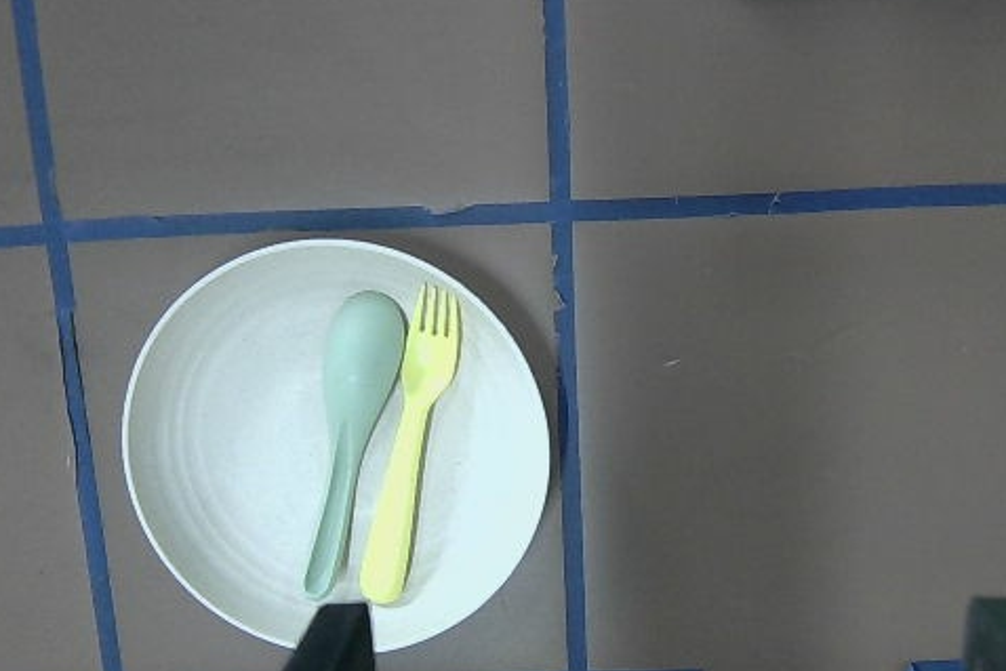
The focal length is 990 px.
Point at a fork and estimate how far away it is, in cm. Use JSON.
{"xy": [436, 324], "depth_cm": 46.0}
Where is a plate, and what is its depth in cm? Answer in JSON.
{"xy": [226, 451], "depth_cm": 48.1}
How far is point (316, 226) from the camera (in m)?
0.463
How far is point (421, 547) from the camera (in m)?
0.488
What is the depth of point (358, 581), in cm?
48.2
